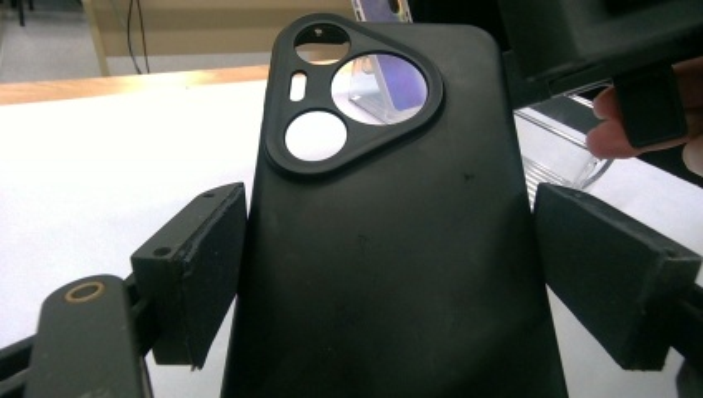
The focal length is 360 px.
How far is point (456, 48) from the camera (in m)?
0.108
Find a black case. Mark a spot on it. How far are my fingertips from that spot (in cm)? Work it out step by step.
Where the fingertips would meet: at (383, 205), depth ≈ 11.2 cm
Black case: at (393, 307), depth ≈ 7.6 cm
Forward = object depth - fingertip depth = 7.6 - 11.2 = -3.6 cm
Right of the fingertips ≈ -0.1 cm
Down from the fingertips ≈ 2.1 cm
Straight-line distance = sqrt(forward^2 + right^2 + down^2) = sqrt((-3.6)^2 + (-0.1)^2 + 2.1^2) = 4.2 cm
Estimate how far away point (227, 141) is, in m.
0.310
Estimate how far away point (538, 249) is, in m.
0.085
